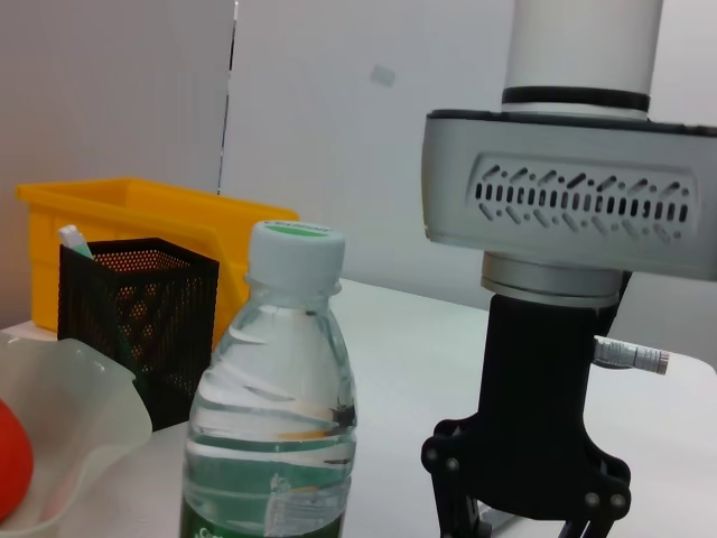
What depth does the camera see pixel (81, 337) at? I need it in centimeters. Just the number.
42.8

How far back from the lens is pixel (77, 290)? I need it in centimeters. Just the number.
42.1

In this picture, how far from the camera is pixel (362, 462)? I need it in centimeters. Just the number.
43.5

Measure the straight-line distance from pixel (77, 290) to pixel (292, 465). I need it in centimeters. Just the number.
25.6

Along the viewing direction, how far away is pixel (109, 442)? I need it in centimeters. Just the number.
34.0

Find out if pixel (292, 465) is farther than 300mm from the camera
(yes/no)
No

